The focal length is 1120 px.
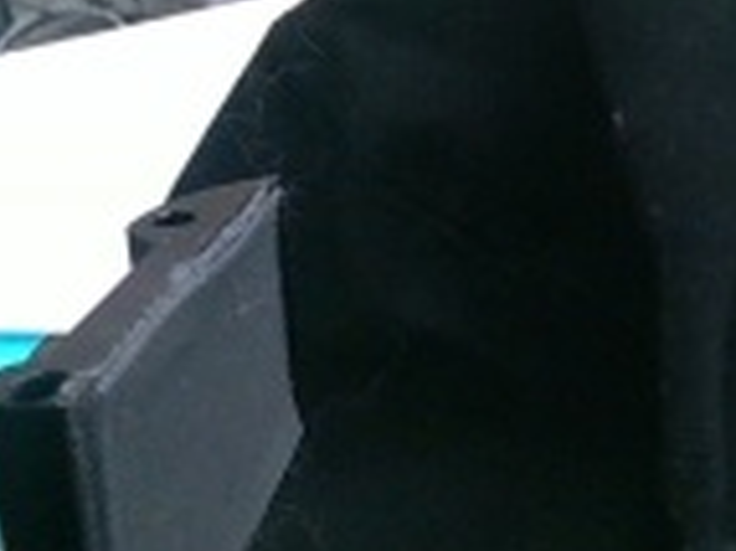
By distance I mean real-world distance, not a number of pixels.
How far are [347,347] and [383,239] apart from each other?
0.070 ft

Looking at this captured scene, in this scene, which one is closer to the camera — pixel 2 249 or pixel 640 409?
pixel 640 409

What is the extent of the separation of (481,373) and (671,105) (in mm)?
65

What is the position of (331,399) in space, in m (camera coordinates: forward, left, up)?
(0.207, 0.006, -0.022)

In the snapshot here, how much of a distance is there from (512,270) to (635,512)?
0.151ft

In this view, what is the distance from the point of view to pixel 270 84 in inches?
7.52

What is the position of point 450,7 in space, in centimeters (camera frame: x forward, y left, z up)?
(18.2, -1.4, 4.4)

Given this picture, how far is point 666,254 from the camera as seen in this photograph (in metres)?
0.153

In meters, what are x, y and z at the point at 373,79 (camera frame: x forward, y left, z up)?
(0.188, -0.001, 0.033)

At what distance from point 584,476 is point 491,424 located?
0.061 feet

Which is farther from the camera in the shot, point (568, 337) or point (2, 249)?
point (2, 249)

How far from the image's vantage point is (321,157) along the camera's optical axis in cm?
19.2

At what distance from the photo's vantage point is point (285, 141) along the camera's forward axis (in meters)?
0.192

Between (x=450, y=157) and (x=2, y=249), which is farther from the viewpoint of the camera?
(x=2, y=249)

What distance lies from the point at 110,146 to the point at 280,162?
0.743ft

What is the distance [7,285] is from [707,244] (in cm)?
25.9

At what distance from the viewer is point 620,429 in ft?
0.626

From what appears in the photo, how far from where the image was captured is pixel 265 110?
19.2 centimetres

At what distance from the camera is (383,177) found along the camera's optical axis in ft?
0.629

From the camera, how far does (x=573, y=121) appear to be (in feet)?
0.586

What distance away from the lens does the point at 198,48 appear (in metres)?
0.452
